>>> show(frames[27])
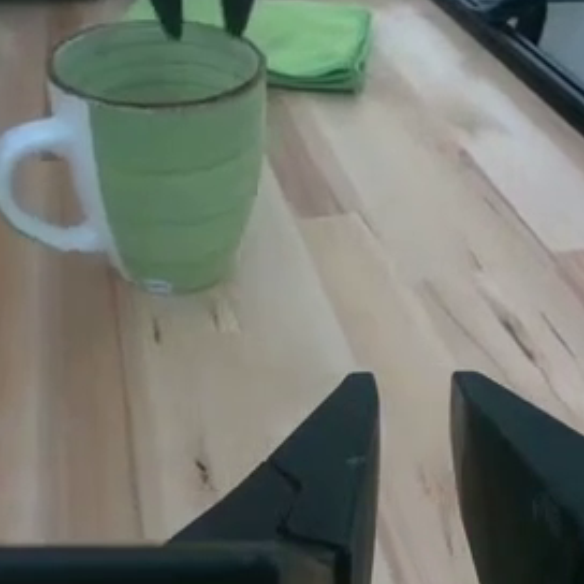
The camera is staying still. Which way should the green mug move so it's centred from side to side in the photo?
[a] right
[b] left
a
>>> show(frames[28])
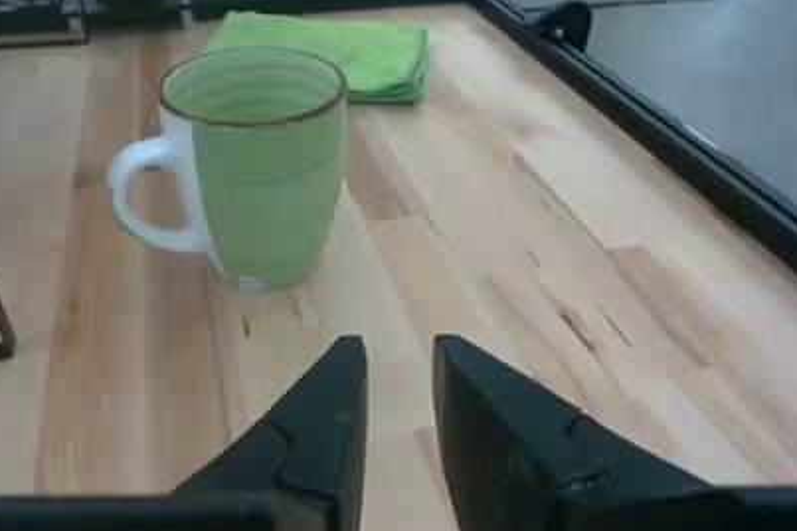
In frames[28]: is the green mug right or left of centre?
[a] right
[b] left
b
